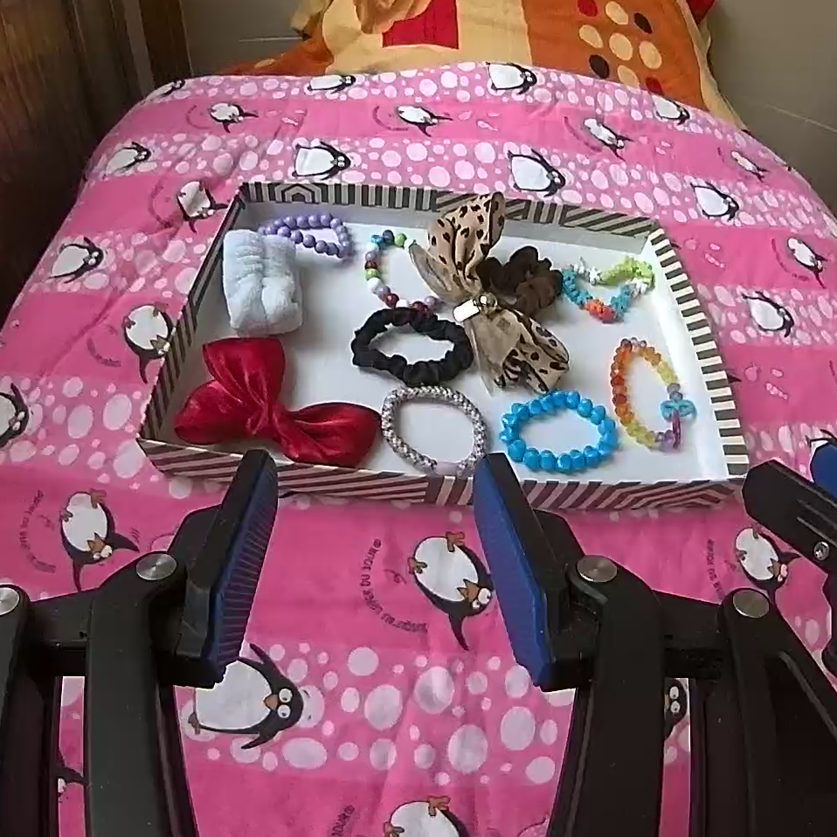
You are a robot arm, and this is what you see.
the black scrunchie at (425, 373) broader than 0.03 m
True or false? true
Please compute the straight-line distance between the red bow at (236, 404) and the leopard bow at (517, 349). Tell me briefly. That's roughly 0.165 m.
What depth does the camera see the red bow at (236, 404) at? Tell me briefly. That's 0.281 m.
